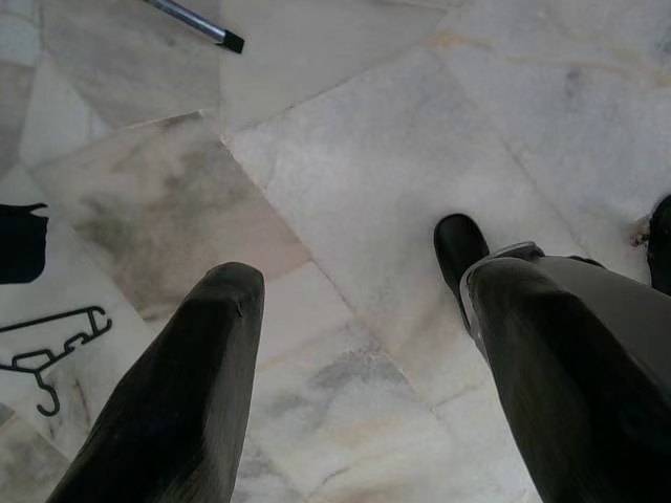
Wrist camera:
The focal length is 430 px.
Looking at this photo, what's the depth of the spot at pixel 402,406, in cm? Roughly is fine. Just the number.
66

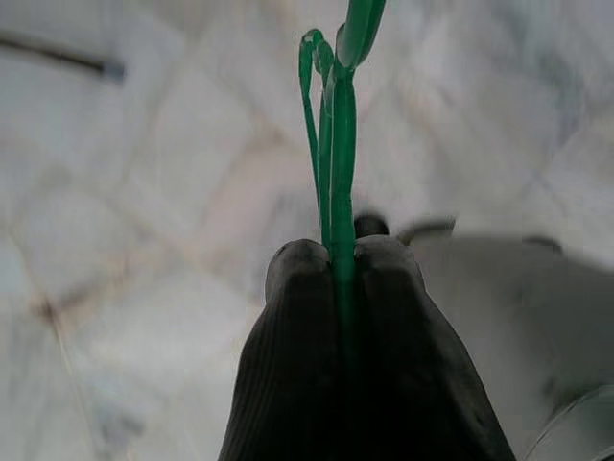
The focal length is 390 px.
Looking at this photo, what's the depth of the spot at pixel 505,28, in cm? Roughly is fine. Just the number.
59

